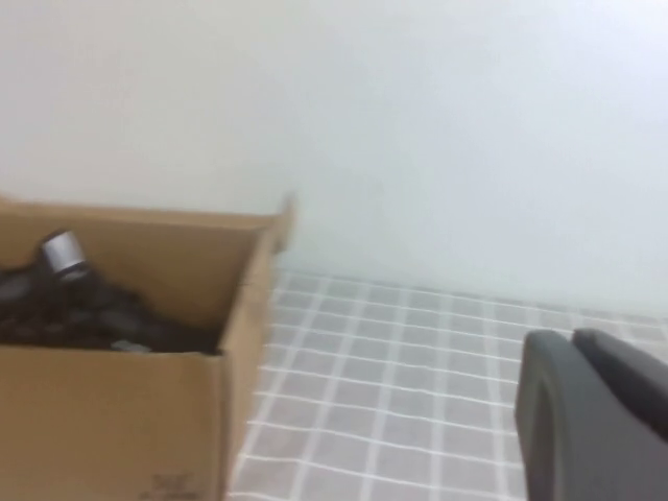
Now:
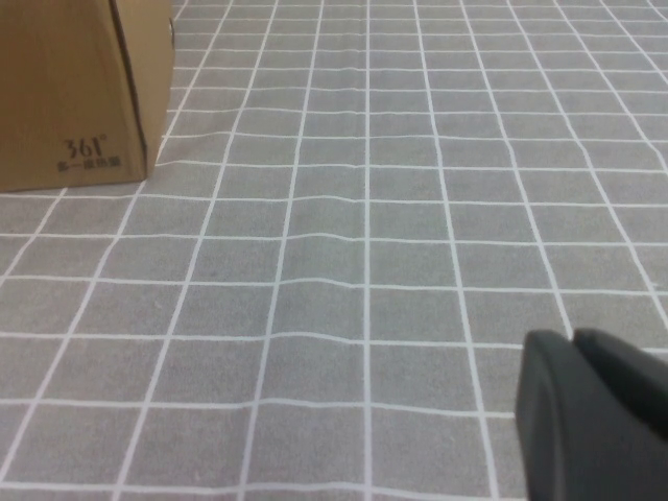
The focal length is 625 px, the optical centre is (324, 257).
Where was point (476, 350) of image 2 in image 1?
out of view
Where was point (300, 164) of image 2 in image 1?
out of view
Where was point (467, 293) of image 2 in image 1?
out of view
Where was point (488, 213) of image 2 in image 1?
out of view
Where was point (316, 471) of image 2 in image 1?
out of view
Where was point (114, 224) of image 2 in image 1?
out of view
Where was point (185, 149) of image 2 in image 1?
[259, 476]
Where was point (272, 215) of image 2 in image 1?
out of view
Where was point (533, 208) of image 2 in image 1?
out of view
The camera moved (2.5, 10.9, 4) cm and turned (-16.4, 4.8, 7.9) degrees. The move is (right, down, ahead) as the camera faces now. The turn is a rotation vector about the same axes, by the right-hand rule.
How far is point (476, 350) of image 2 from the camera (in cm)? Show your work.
Match in image 1: out of view, so can't triangulate
Estimated depth ≈ 30.1 cm
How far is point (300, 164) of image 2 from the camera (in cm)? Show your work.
Match in image 1: out of view, so can't triangulate
Estimated depth ≈ 43.1 cm
